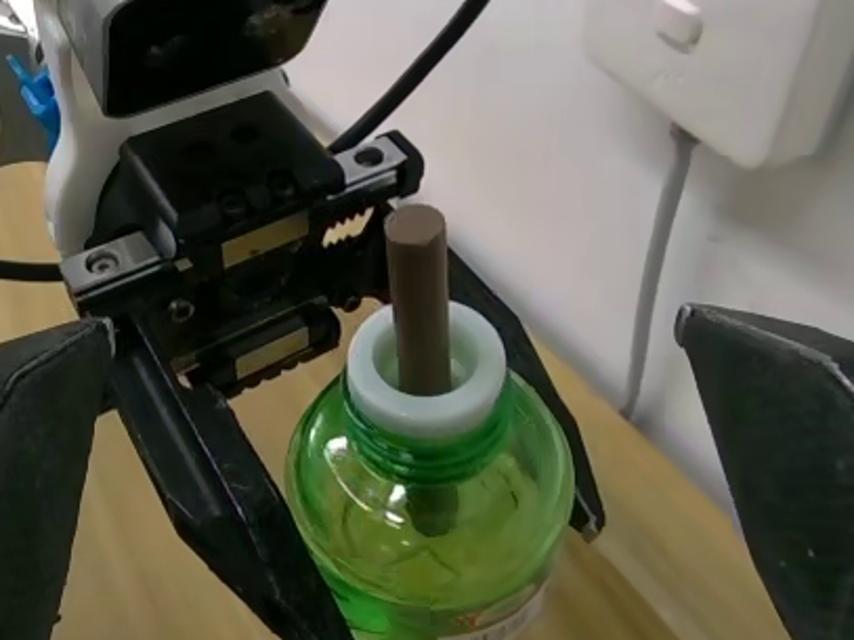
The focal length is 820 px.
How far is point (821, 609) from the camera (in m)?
0.074
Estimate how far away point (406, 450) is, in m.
0.136
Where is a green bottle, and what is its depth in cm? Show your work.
Position in the image: (431, 542)
Endpoints: (355, 338), (512, 634)
Size in pixels = √((512 - 355)² + (634 - 338)²) = 335 px
Actual size ≈ 6.2 cm
Depth = focal length × actual size / size in pixels = 820 × 6.2 / 335 = 15.2 cm
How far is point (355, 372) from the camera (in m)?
0.142
